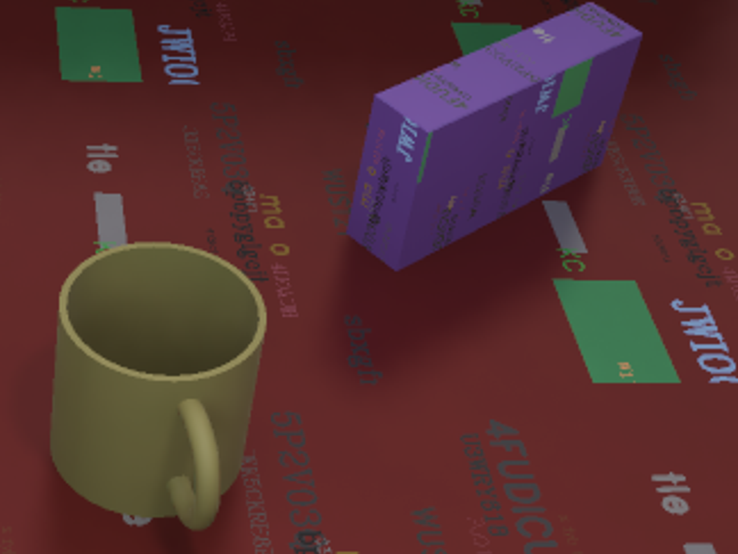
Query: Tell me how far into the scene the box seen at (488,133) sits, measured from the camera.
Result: It's 849 millimetres away.
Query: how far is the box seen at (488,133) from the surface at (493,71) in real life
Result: Estimated: 32 millimetres.
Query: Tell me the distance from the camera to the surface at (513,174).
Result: About 893 millimetres from the camera.
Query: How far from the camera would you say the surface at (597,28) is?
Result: Depth: 905 millimetres.
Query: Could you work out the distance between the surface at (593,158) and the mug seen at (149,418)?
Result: Estimated: 368 millimetres.
